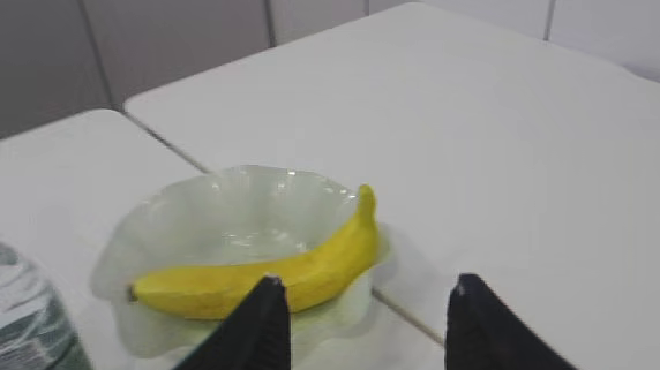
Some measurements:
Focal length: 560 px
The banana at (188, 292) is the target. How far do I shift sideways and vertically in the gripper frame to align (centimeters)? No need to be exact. Shift 13 cm left and 18 cm down.
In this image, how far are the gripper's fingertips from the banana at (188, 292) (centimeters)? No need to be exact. The gap is 33 cm.
